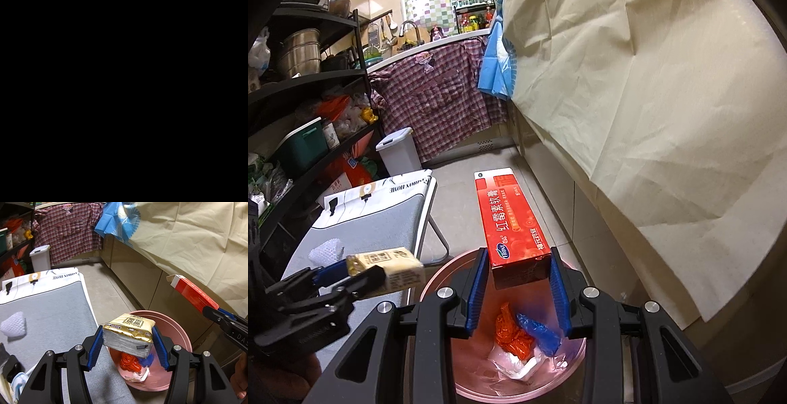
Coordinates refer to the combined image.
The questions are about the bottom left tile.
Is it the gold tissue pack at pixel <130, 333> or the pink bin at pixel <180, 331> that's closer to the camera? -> gold tissue pack
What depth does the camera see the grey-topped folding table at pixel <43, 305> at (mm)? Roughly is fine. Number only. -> 243
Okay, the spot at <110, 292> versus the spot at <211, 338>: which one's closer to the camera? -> spot at <211, 338>
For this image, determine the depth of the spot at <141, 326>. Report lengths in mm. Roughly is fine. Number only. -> 120
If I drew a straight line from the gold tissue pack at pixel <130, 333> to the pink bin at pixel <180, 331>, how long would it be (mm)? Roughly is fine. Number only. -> 274
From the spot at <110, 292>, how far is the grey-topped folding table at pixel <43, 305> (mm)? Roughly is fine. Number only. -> 637
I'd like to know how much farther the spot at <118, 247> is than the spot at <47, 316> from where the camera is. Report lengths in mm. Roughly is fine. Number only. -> 506
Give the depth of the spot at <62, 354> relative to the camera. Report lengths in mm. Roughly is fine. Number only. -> 70
